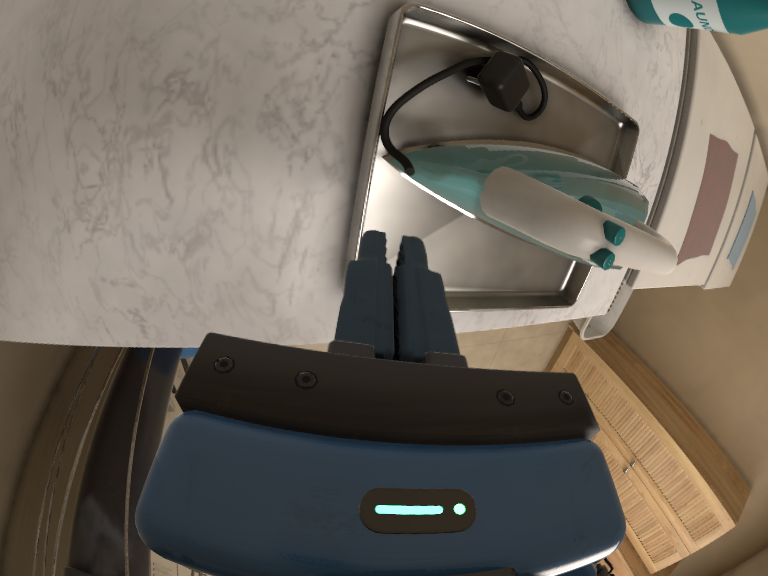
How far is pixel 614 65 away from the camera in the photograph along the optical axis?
0.227m

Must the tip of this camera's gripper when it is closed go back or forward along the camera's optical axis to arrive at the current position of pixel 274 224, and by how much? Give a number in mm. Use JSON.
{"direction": "forward", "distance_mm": 86}

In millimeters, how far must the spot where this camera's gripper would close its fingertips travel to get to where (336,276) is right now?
135

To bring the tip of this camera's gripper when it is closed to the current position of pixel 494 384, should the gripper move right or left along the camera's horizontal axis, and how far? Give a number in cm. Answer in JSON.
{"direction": "right", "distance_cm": 2.3}

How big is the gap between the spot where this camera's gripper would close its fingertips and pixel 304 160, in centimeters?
12.2

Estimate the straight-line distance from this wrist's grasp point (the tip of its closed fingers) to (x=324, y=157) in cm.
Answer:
11.9

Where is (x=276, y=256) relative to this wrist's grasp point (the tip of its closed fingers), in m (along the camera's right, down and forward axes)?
(-0.092, -0.012, 0.101)

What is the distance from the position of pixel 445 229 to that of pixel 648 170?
0.346 metres

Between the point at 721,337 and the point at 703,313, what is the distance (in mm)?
197

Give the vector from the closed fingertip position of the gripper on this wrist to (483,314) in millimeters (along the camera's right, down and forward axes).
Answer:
(115, 46, 209)

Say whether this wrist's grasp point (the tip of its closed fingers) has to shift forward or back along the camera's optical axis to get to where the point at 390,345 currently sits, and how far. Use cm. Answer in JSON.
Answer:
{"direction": "back", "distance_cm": 6.6}

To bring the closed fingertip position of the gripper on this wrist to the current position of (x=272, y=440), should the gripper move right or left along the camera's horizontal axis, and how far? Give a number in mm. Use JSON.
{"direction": "left", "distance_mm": 22}

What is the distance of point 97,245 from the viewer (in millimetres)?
193

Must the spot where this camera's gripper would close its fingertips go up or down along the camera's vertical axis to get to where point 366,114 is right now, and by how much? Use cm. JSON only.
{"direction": "up", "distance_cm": 11.6}

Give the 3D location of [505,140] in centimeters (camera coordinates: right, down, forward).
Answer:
(10.5, -12.8, 24.0)

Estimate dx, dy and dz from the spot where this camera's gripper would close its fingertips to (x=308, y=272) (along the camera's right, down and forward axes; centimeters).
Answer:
(-6.8, 0.1, 11.7)

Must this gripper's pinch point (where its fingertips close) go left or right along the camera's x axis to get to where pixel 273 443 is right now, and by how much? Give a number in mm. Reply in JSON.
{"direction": "left", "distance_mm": 21}

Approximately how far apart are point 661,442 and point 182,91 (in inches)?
86.78

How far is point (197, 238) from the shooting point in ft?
0.735

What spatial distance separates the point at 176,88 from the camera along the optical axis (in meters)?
0.159
